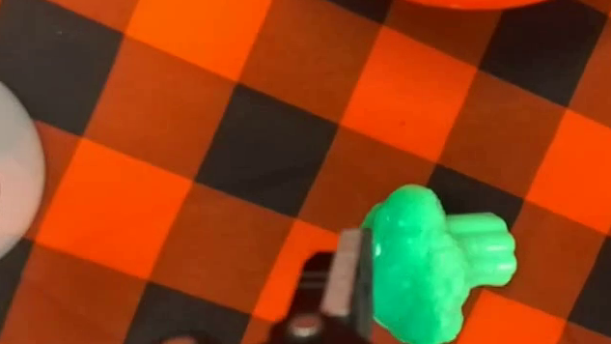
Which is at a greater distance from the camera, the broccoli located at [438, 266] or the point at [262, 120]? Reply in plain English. Of the broccoli located at [438, 266] and the point at [262, 120], the more distant from the viewpoint is the point at [262, 120].
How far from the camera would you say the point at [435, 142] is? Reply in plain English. The point at [435, 142] appears at a camera distance of 28.1 centimetres.
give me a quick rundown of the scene A green toy broccoli lies on an orange and black checked surface, with a dark, blurry gripper close to it at the bottom. A rounded white object is cut off at the left edge. Part of a curved red-orange object shows at the top.
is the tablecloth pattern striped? No, it's checked.
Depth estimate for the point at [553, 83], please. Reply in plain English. Measured from the camera, the point at [553, 83] is 27.9 centimetres away.
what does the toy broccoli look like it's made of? It looks like shiny molded plastic.
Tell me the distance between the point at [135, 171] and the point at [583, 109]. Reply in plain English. As the crow flies, the point at [135, 171] to the point at [583, 109] is 17.9 centimetres.
